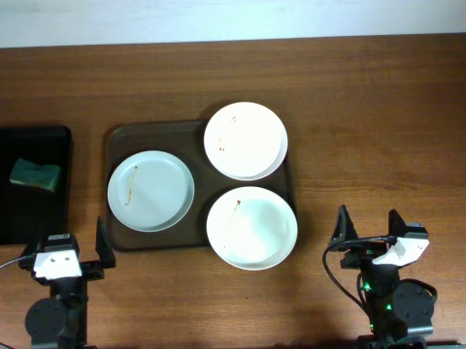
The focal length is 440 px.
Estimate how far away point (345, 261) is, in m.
0.732
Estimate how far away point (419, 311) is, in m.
0.596
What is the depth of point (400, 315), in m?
0.596
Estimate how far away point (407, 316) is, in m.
0.593
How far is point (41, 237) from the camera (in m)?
0.757
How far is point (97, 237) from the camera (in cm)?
72.6
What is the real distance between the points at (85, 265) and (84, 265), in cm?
0.2
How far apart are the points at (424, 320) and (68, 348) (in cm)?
48.7
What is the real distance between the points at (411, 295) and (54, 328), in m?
0.483
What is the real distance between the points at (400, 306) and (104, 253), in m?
0.450
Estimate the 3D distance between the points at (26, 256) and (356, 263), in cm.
53.0
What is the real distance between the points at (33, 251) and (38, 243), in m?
0.041
